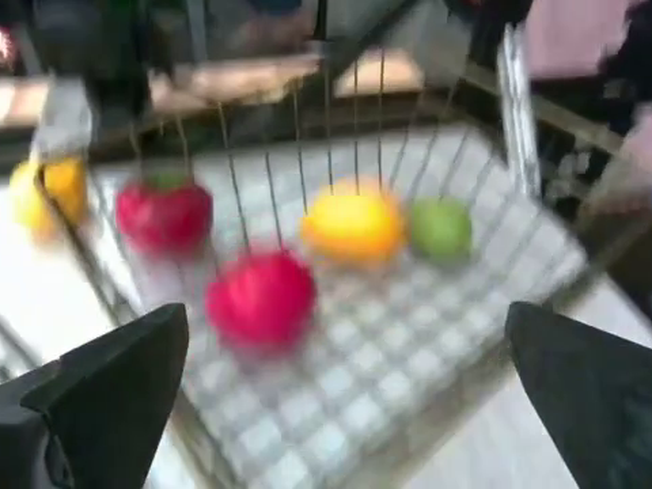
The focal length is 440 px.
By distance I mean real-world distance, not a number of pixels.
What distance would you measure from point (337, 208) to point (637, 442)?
0.833 feet

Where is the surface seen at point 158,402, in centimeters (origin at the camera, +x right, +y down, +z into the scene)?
(-3.5, 3.3, 8.9)

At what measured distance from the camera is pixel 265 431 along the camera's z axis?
25.5 centimetres

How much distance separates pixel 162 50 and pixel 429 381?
1.112 ft

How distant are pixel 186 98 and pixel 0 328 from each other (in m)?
0.297

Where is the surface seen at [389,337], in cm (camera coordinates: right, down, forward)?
(4.3, 6.5, 30.6)

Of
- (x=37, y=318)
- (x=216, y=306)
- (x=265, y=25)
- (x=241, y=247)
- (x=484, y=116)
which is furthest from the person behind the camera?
(x=265, y=25)

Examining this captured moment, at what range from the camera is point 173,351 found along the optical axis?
9.5 centimetres

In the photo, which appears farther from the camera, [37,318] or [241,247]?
[241,247]

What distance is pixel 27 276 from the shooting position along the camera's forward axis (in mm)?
315

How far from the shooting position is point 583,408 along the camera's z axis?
8.3cm

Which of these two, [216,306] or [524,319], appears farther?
[216,306]

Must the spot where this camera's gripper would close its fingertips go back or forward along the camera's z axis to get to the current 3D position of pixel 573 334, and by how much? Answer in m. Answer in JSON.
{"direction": "back", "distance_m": 0.022}

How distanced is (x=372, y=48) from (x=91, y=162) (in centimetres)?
27.9

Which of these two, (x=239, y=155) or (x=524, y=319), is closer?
(x=524, y=319)

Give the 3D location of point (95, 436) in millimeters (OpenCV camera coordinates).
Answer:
(-36, 30, 67)

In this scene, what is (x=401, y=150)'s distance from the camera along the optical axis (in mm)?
452

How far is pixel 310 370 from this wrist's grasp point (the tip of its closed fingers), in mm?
186

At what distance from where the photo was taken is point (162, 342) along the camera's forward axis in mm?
89

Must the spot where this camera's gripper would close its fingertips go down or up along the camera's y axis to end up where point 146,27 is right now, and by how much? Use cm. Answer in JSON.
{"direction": "up", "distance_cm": 19.5}

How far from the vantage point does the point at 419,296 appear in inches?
13.03

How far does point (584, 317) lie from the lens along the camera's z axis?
330 millimetres

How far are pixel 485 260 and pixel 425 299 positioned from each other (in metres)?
0.071

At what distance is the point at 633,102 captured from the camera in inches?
21.14

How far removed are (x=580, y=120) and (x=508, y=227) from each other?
0.238m

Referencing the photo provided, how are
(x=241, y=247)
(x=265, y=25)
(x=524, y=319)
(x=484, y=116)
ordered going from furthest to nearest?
(x=265, y=25), (x=484, y=116), (x=241, y=247), (x=524, y=319)

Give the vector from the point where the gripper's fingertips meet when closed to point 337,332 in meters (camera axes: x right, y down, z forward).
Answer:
(0.002, 0.041, 0.196)
